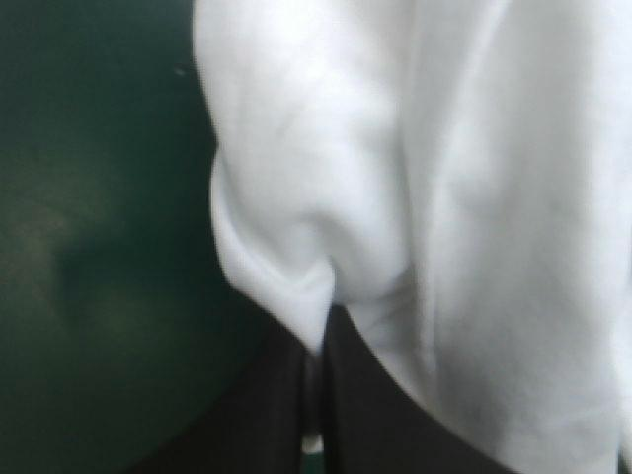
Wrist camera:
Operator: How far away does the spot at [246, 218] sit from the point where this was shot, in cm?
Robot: about 10.4 centimetres
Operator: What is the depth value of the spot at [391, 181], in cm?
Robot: about 10.7 centimetres
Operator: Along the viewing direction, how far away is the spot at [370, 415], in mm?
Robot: about 73 millimetres
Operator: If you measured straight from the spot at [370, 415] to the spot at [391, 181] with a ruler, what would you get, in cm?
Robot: about 5.1 centimetres
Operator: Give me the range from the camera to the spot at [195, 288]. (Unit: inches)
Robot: about 4.8 inches
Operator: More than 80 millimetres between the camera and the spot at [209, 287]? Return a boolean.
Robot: true
